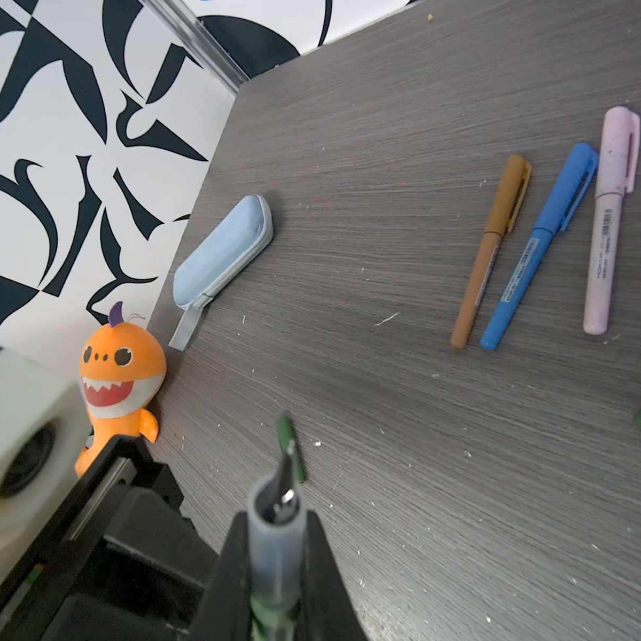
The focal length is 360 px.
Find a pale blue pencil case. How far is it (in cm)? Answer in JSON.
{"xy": [242, 234], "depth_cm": 43.5}
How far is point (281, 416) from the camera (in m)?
0.354
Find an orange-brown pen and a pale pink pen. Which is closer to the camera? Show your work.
Orange-brown pen: at (513, 185), depth ≈ 25.7 cm
Pale pink pen: at (619, 143), depth ≈ 22.2 cm
Compare the depths: 22.2 < 25.7
Closer to the camera: pale pink pen
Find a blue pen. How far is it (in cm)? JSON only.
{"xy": [580, 165], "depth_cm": 23.1}
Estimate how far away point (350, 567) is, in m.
0.269
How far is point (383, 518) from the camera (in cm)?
26.2
